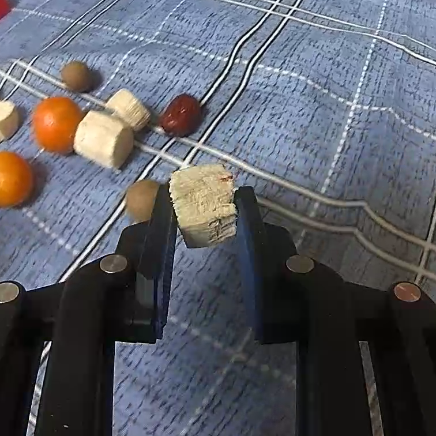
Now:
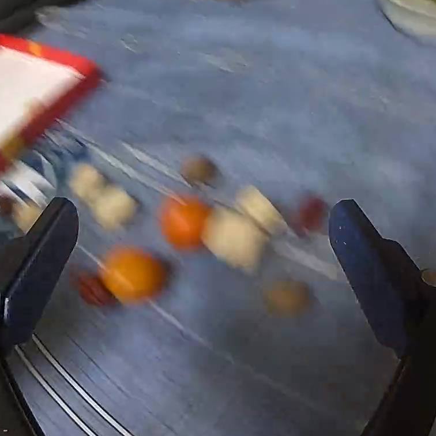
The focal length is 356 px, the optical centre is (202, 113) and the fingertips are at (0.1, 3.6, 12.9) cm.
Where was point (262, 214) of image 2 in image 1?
[128, 111]
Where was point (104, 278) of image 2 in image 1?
out of view
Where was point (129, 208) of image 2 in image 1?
[14, 117]
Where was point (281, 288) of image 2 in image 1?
[140, 184]
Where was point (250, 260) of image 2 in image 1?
[113, 157]
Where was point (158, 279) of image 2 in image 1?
[25, 180]
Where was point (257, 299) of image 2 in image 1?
[116, 196]
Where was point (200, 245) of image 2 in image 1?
[69, 145]
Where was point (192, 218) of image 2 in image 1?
[57, 117]
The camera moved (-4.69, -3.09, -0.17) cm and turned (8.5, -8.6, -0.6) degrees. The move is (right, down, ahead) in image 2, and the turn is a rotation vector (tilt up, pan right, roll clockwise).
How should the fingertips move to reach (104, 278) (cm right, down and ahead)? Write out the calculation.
Match in image 1: out of view, so can't triangulate
Estimated depth ≈ 18.5 cm
Right of the camera ≈ -5.7 cm
Down from the camera ≈ 9.6 cm
Offset = (right, down, depth) - fingertips = (-5.7, 9.6, 18.5) - (0.1, 3.6, 12.9) = (-5.8, 6.0, 5.6) cm
Between the fingers? no
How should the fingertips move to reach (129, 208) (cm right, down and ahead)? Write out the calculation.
Match in image 1: (14, 117)
Lens distortion: too large to triangulate
Estimated depth ≈ 23.3 cm
Right of the camera ≈ -5.0 cm
Down from the camera ≈ 6.5 cm
Offset = (right, down, depth) - fingertips = (-5.0, 6.5, 23.3) - (0.1, 3.6, 12.9) = (-5.1, 2.9, 10.4) cm
Between the fingers? no
